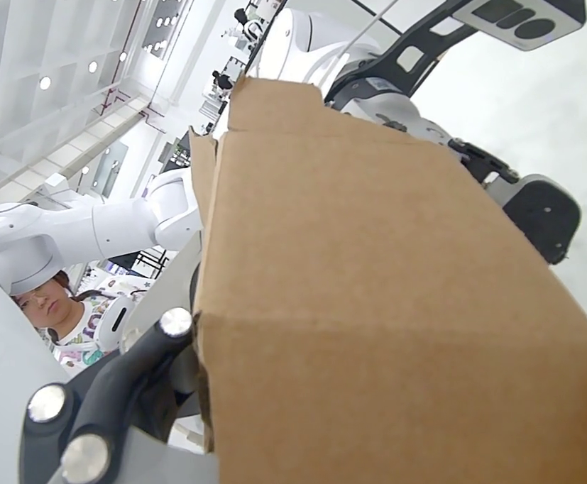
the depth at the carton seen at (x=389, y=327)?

~6.8 cm.

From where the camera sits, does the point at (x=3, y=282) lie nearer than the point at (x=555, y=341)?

Nope.

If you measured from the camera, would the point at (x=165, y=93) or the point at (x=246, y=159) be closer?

The point at (x=246, y=159).

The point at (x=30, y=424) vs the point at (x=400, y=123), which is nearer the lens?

The point at (x=30, y=424).

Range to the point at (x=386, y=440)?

~6.2 cm.

